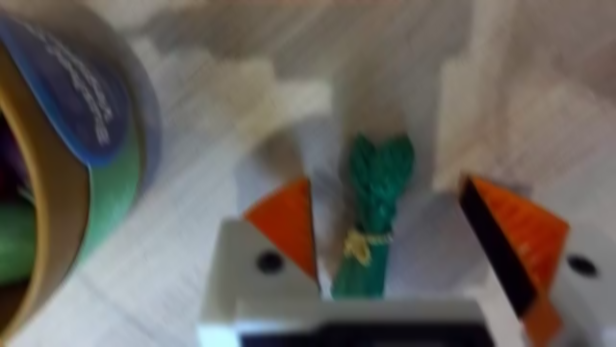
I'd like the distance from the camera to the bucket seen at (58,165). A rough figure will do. 10 cm
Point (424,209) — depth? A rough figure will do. 20 cm
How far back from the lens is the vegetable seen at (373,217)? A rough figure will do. 18 cm
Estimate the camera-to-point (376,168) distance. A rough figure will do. 17 cm
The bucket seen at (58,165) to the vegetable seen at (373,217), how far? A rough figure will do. 14 cm
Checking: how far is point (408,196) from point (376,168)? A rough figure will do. 4 cm
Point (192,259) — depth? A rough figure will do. 21 cm
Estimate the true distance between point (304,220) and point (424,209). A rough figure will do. 8 cm
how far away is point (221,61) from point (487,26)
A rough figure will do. 14 cm
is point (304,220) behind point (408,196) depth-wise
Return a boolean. false
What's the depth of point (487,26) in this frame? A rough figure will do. 18 cm
